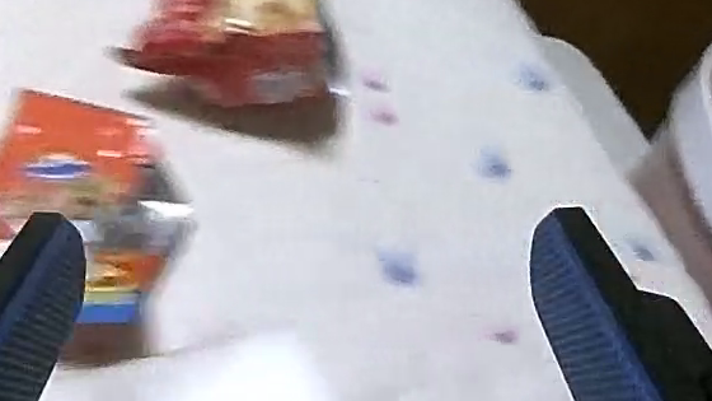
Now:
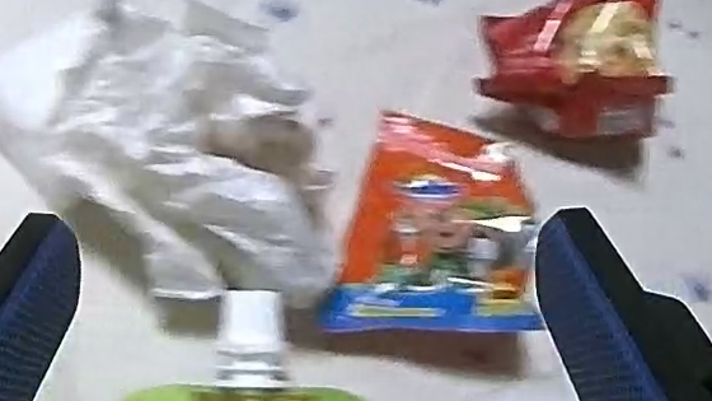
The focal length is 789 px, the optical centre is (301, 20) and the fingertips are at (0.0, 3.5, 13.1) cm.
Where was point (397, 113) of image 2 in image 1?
[31, 91]
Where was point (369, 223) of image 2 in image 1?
out of view
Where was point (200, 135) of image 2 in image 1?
out of view
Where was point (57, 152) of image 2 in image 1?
out of view
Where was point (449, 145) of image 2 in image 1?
[82, 122]
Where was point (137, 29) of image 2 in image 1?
out of view
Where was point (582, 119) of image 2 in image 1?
[237, 85]
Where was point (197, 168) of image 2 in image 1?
out of view
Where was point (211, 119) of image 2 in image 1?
out of view
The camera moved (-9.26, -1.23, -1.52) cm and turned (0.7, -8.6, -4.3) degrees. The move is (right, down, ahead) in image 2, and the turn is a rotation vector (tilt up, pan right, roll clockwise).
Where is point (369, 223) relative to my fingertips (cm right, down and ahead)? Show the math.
In image 1: out of view, so can't triangulate
Depth: about 25.5 cm
Right of the camera: about 2.3 cm
Down from the camera: about 6.7 cm
From the fingertips = (right, down, depth) - fingertips = (2.3, 6.7, 25.5) - (0.0, 3.5, 13.1) = (2.3, 3.2, 12.4) cm
Between the fingers? no
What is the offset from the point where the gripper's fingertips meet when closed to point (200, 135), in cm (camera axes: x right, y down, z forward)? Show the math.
In image 1: out of view, so can't triangulate
Depth: about 20.3 cm
Right of the camera = (x - centre x) * depth / focal length = (200 - 301) * 20.3 / 789 = -2.6 cm
Down from the camera = (y - centre y) * depth / focal length = (135 - 20) * 20.3 / 789 = 3.0 cm
From the fingertips = (right, down, depth) - fingertips = (-2.6, 3.0, 20.3) - (0.0, 3.5, 13.1) = (-2.6, -0.5, 7.2) cm
Between the fingers? no
